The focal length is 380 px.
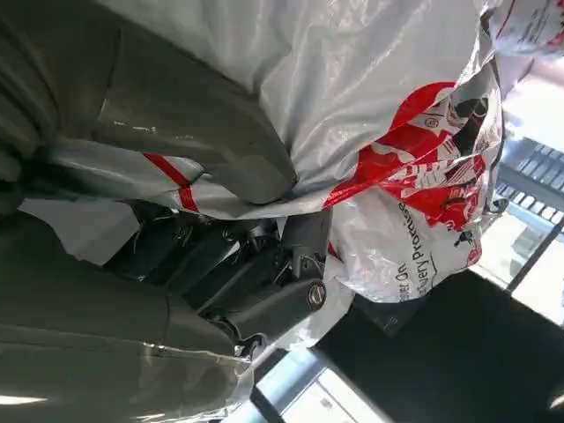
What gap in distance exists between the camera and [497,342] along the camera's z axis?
293 millimetres

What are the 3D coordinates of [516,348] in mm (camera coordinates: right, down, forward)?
(182, 107, 288)

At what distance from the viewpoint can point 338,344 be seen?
1.027ft

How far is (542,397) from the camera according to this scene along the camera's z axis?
266mm

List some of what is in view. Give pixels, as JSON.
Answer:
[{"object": "parcel", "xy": [393, 131]}]

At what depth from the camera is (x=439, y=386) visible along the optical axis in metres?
0.28

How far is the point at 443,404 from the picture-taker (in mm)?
275

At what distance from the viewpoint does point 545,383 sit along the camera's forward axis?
0.27 m

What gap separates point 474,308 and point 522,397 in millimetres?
70

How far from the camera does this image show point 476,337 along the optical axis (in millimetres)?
298

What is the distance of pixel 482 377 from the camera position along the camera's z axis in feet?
0.92

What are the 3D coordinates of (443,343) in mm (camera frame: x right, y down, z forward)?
(129, 105, 299)
